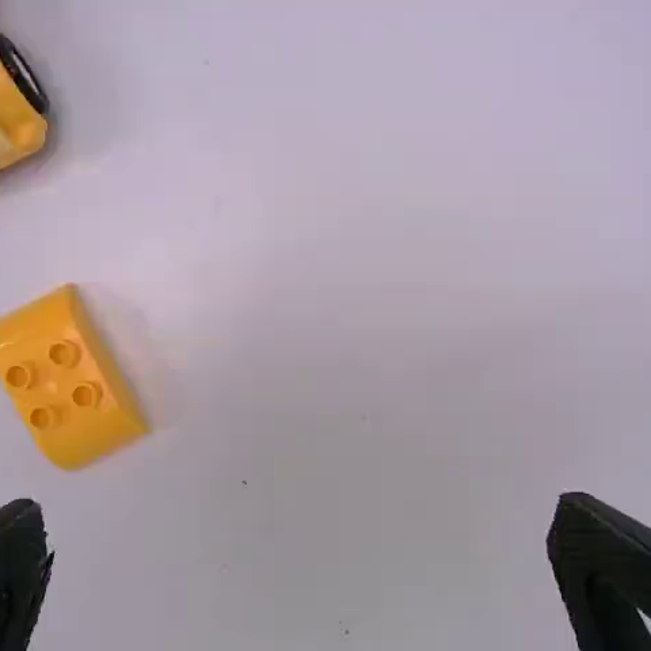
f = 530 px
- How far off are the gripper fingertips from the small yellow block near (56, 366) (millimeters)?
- About 116 millimeters from the small yellow block near (56, 366).
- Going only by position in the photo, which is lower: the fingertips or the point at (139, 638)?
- The point at (139, 638) is lower in the photo.
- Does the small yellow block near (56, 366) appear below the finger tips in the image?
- No.
